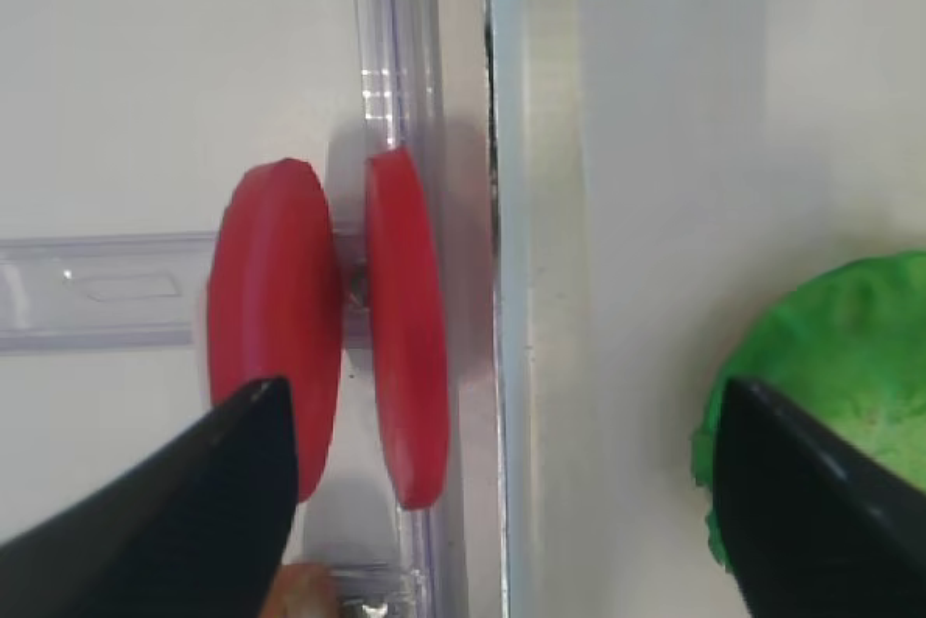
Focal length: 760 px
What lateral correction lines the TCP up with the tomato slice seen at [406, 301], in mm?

left: 19 mm

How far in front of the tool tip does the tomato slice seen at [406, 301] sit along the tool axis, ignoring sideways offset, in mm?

30 mm

